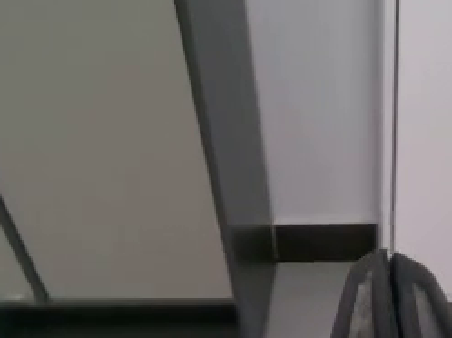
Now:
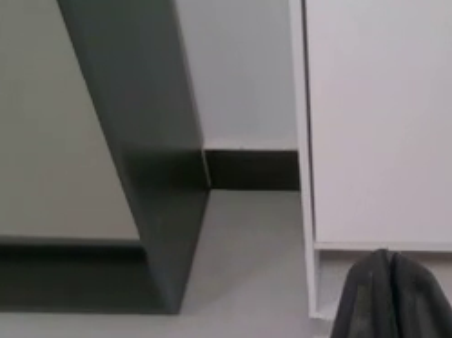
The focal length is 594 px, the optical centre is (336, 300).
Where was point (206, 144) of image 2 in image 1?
[275, 221]
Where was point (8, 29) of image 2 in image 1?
[145, 118]
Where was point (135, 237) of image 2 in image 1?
[228, 295]
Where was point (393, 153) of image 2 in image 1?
out of view
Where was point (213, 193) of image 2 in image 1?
[279, 266]
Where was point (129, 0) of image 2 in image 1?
[232, 95]
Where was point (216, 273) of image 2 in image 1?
[290, 335]
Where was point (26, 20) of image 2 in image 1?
[161, 110]
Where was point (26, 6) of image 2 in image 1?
[163, 98]
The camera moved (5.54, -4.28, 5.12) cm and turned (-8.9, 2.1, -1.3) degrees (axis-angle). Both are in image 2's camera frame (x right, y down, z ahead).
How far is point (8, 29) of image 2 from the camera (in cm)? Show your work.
In image 1: (145, 118)
Lens distortion: too large to triangulate
Depth by eye ≈ 40.8 cm
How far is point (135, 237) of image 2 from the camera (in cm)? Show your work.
In image 1: (228, 295)
Lens distortion: small
Corrected for the turn = (228, 295) rotated by (8.9, -2.1, 1.3) degrees = (205, 199)
Shift in x = 205 - 135 = 70 px
Pixels from centre = 205 - 336 = -131 px
Depth = (focal length * move right - pixels from centre * move ahead) / shift = (594 * 5.54 - (-131) * 5.12) / 70 = (3290.76 - (-670.72)) / 70 = 3961.48 / 70 = 56.6 cm
